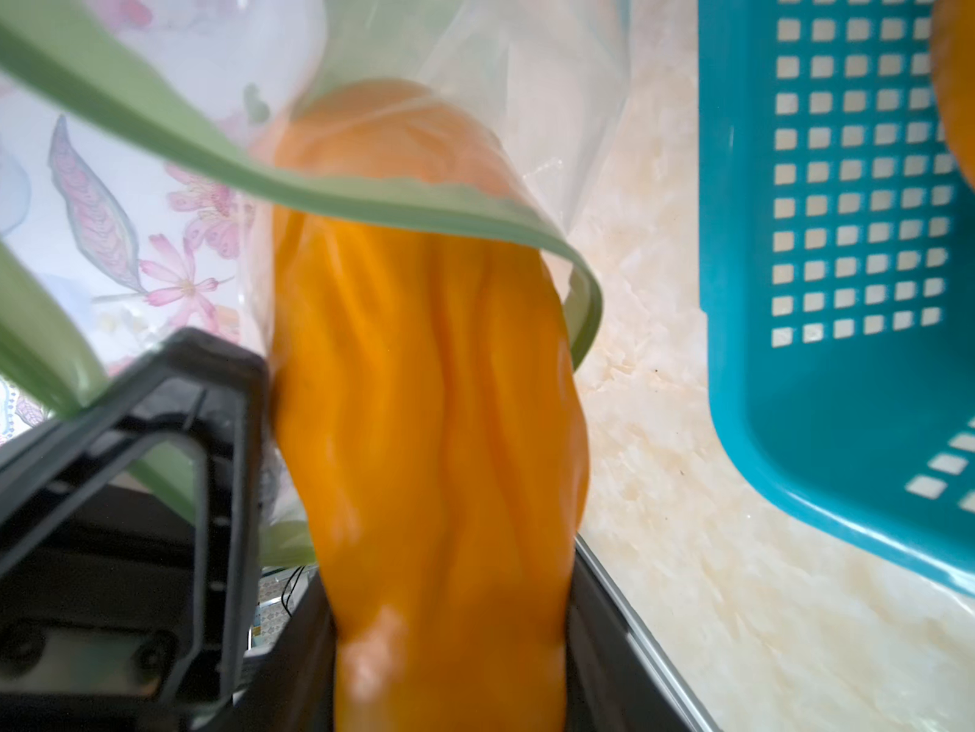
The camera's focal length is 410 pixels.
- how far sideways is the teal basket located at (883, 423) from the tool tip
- 144 millimeters right
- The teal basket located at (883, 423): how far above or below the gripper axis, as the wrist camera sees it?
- 4 millimeters up
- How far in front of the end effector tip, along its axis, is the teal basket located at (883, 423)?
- 55 millimeters
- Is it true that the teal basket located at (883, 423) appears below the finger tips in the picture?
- no
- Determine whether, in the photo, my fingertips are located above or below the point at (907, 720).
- above
